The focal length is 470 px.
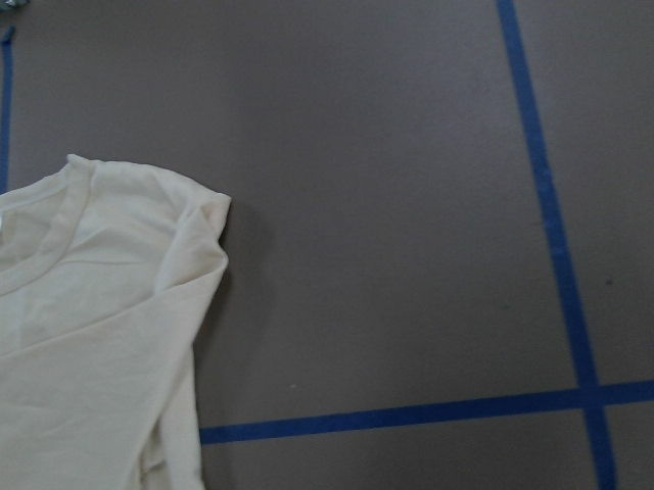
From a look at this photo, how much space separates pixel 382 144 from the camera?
0.306 meters

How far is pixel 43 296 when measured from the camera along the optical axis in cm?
35.5

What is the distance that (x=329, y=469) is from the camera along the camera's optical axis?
27.6cm

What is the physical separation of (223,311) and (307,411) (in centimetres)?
8.5

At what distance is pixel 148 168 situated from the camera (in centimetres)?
35.1

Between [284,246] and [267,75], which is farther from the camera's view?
[267,75]

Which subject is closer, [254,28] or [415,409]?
[415,409]

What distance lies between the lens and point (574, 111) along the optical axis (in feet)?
0.912

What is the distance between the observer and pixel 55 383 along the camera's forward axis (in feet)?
1.106

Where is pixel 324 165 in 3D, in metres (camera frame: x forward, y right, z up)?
(0.315, -0.003, 0.052)

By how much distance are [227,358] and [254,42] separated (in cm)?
22.8

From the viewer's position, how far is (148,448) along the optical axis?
1.001 ft

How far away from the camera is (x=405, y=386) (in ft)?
0.898

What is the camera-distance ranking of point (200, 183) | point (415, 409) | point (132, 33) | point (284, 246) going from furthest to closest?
1. point (132, 33)
2. point (200, 183)
3. point (284, 246)
4. point (415, 409)

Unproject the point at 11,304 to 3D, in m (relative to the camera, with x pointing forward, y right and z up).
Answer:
(0.362, -0.243, -0.047)

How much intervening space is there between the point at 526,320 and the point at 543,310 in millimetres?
10

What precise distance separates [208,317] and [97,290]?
0.306 feet

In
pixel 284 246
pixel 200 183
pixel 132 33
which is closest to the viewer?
pixel 284 246

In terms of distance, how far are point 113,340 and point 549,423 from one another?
0.281 metres

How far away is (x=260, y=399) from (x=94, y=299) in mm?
147

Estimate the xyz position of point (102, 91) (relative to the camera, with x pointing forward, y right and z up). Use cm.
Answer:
(38.0, -18.1, 12.3)

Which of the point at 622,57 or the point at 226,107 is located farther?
the point at 226,107

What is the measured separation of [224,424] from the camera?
0.979 ft
